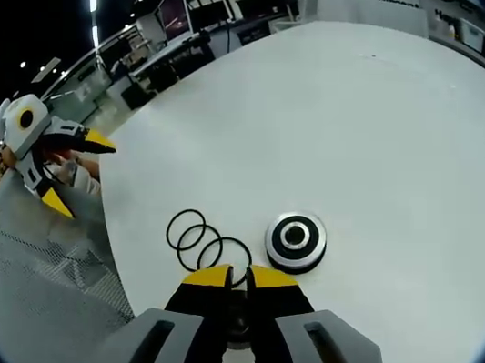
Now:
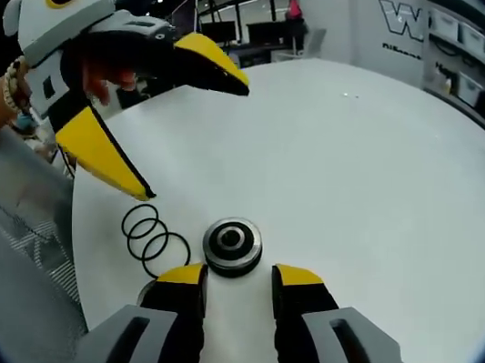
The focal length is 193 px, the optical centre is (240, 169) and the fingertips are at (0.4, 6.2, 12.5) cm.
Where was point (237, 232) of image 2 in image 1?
[300, 227]
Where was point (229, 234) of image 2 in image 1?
[293, 231]
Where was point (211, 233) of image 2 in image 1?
[273, 232]
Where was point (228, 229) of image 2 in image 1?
[291, 225]
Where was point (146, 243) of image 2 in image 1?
[199, 253]
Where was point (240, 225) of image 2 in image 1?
[302, 218]
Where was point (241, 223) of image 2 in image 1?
[302, 216]
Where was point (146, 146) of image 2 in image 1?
[170, 145]
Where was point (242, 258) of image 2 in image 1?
[310, 255]
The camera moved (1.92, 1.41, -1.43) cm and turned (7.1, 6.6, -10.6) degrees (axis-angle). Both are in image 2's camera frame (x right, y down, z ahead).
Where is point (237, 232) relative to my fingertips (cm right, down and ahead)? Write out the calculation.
Match in image 1: (300, 227)
Lens distortion: small
With the camera's turn undone = (300, 227) rotated by (-7.1, -6.6, 10.6) degrees = (265, 261)
Disparity in y = 261 - 232 = 29 px
Pixels from centre = 261 - 169 = 92 px
Depth = (focal length * move down - pixels from centre * move ahead) / disparity = (193 * 1.41 - 92 * (-1.43)) / 29 = (272.13 - (-131.56)) / 29 = 403.69 / 29 = 13.9 cm
Right of the camera ≈ -0.2 cm
Down from the camera ≈ 4.7 cm
Offset = (right, down, depth) - fingertips = (-0.2, 4.7, 13.9) - (0.4, 6.2, 12.5) = (-0.6, -1.5, 1.4) cm
Would closing now pinch that exact spot? maybe
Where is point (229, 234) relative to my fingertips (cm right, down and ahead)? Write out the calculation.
Match in image 1: (293, 231)
Lens distortion: small
With the camera's turn undone = (293, 231) rotated by (-7.1, -6.6, 10.6) degrees = (257, 264)
Disparity in y = 264 - 234 = 30 px
Pixels from centre = 264 - 169 = 95 px
Depth = (focal length * move down - pixels from centre * move ahead) / disparity = (193 * 1.41 - 95 * (-1.43)) / 30 = (272.13 - (-135.85)) / 30 = 407.98 / 30 = 13.6 cm
Right of the camera ≈ -0.8 cm
Down from the camera ≈ 4.8 cm
Offset = (right, down, depth) - fingertips = (-0.8, 4.8, 13.6) - (0.4, 6.2, 12.5) = (-1.2, -1.4, 1.1) cm
Would closing now pinch that exact spot? maybe
